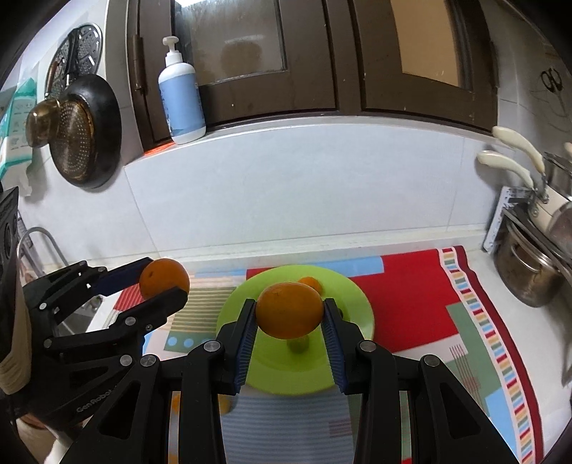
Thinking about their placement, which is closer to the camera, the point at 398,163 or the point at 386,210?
the point at 398,163

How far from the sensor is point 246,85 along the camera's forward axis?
0.922 ft

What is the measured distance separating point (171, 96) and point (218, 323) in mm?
342

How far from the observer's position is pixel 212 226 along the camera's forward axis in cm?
35.9

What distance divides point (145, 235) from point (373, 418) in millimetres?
450

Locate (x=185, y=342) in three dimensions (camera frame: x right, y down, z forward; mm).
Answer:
(-160, 149, 287)

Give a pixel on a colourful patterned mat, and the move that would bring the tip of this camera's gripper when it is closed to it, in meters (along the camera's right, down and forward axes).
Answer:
[410, 306], offset (0.188, 0.059, 0.167)

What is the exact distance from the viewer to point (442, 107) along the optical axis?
279mm

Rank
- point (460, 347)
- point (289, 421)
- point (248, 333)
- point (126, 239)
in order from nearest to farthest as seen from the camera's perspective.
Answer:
point (248, 333), point (289, 421), point (460, 347), point (126, 239)

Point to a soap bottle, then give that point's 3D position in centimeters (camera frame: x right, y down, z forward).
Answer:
(181, 96), at (-15.6, -21.6, 23.5)

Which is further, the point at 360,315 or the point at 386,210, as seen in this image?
the point at 386,210

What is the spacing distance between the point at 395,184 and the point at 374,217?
67mm

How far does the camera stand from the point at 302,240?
1.232ft

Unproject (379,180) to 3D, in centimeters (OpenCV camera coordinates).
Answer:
(14.1, -10.1, 31.2)

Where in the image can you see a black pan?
(85, 131)

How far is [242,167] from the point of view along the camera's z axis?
0.986ft

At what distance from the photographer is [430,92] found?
0.26 metres

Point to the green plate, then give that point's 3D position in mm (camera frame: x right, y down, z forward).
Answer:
(232, 310), at (-85, 99, 315)

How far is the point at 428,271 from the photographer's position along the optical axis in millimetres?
341

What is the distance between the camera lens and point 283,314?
105 mm

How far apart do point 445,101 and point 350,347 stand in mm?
456
